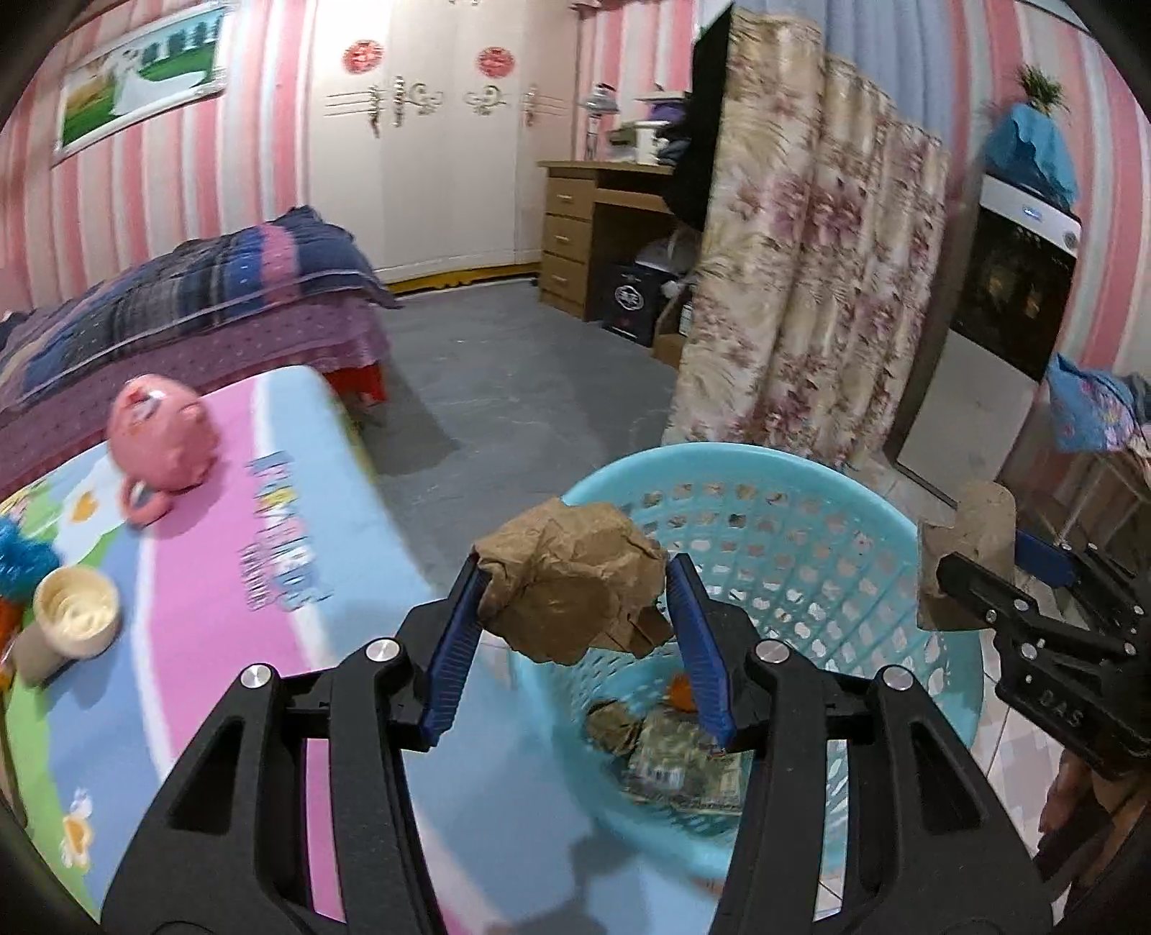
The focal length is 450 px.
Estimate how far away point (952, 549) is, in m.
0.140
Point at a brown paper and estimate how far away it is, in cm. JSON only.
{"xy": [577, 579], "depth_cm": 10.4}
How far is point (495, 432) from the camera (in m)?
1.199
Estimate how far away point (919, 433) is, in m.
1.100
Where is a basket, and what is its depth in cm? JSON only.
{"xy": [789, 540], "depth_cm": 28.9}
